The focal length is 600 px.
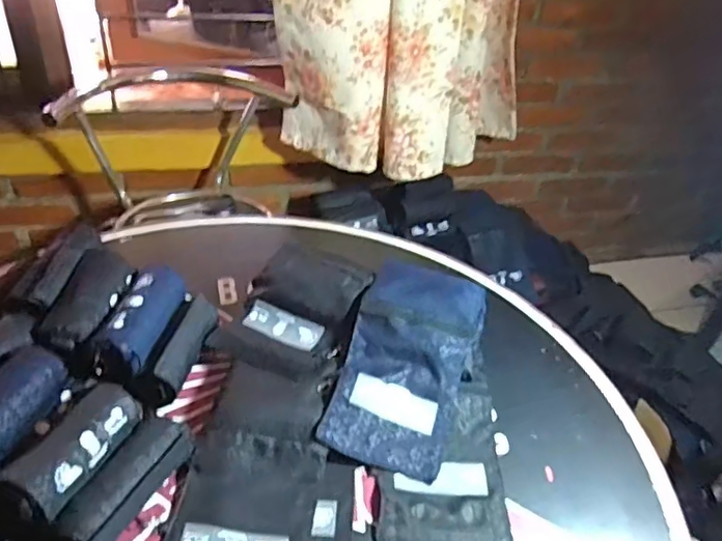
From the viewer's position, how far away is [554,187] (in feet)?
5.798

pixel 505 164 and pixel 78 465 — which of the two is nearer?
pixel 78 465

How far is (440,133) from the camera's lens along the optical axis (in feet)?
4.219

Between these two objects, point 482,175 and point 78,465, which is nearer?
point 78,465

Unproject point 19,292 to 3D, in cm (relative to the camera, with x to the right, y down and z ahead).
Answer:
(-39.9, 2.6, 70.5)

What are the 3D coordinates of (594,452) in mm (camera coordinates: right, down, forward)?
(275, 214, 710)

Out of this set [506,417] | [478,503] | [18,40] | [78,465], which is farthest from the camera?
[18,40]

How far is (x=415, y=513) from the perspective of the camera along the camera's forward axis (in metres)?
0.623

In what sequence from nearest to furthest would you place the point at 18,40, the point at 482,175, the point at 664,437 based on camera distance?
the point at 664,437 → the point at 18,40 → the point at 482,175

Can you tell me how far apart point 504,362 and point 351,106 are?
0.642 m

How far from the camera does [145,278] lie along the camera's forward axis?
74.5 centimetres

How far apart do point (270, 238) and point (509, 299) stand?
1.548ft

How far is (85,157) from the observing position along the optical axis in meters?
1.371

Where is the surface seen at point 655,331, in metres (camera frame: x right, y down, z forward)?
(0.640, 0.132, 1.316)

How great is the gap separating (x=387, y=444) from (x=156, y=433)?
25.0 centimetres

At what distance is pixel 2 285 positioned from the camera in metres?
0.707

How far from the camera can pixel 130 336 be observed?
68.1cm

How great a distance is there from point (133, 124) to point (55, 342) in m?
0.852

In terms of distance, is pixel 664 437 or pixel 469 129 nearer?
pixel 664 437

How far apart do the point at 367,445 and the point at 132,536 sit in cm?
25.4

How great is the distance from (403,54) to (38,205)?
0.912 meters

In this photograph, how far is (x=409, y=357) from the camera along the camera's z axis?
74.4 cm

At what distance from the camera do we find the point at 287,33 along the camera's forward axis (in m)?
1.161
